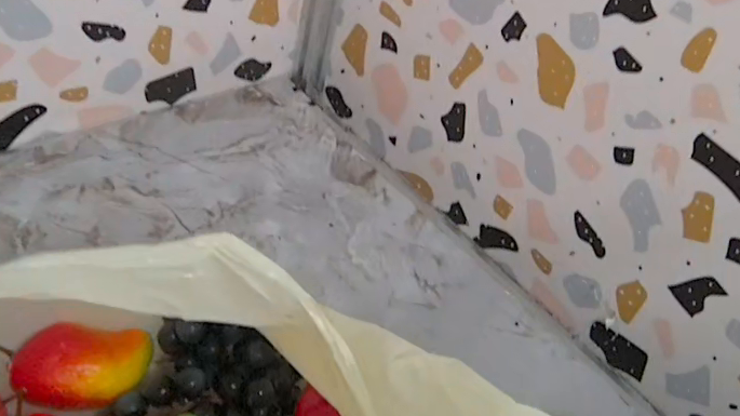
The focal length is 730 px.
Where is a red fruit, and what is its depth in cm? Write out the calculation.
Position in the image: (77, 365)
Opposite edges: (13, 359), (145, 373)
Span in the image = √((145 - 13)² + (373 - 359)²) = 133 px
Actual span ≈ 8.1 cm
Distance = focal length · actual span / span in the image = 730 · 8.1 / 133 = 44.5 cm
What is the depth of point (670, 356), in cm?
62.4
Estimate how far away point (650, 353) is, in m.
0.64
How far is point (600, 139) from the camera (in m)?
0.63
